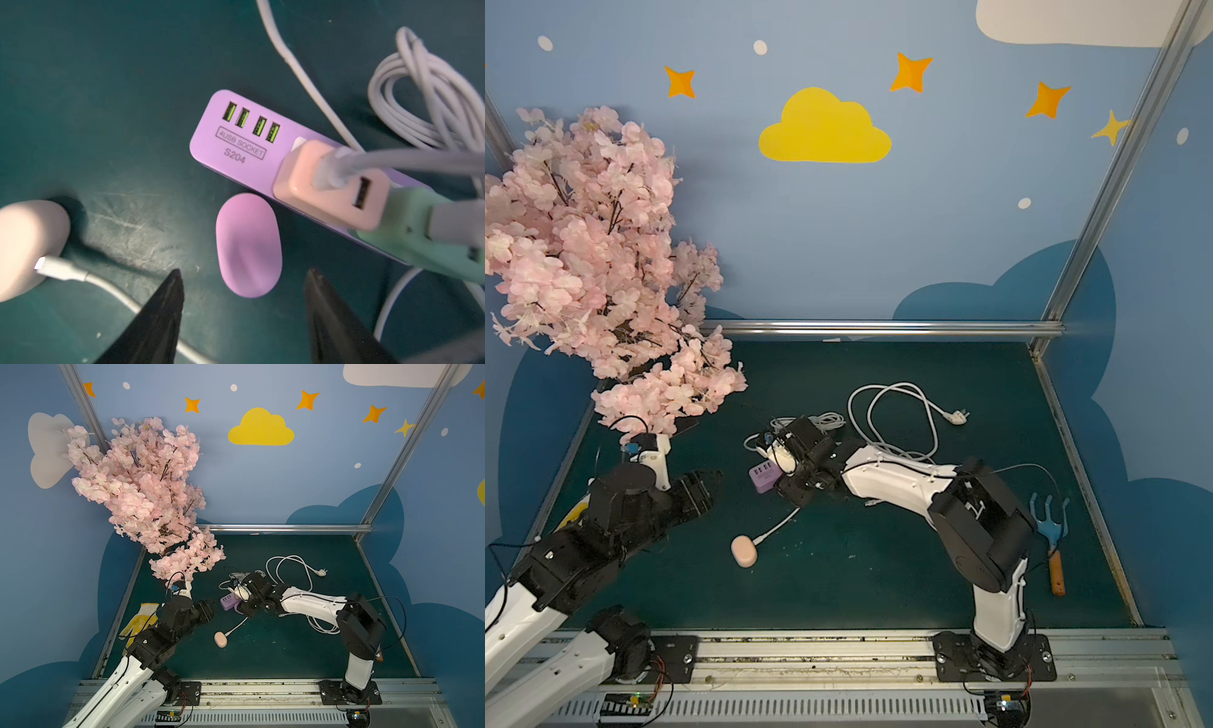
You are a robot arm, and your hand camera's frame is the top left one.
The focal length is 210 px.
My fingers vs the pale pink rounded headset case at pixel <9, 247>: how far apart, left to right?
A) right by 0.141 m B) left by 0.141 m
B
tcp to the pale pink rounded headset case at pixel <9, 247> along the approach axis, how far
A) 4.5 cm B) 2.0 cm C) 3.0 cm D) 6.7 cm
C
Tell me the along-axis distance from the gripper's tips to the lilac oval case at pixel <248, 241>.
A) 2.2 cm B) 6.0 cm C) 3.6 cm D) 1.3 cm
C
